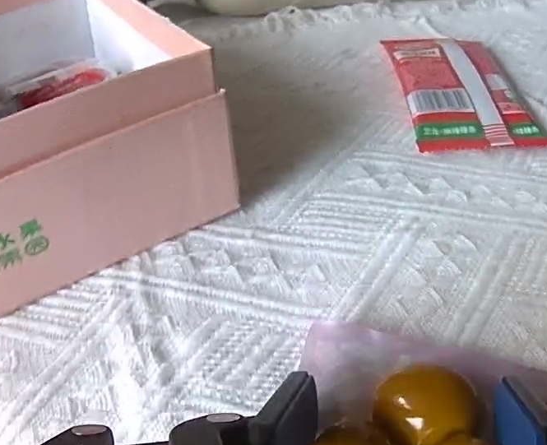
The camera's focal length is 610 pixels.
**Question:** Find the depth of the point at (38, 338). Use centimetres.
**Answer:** 20.0

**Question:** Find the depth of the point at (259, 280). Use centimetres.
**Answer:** 21.5

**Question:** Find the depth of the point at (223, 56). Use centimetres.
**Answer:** 37.4

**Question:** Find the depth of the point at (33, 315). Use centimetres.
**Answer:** 21.0

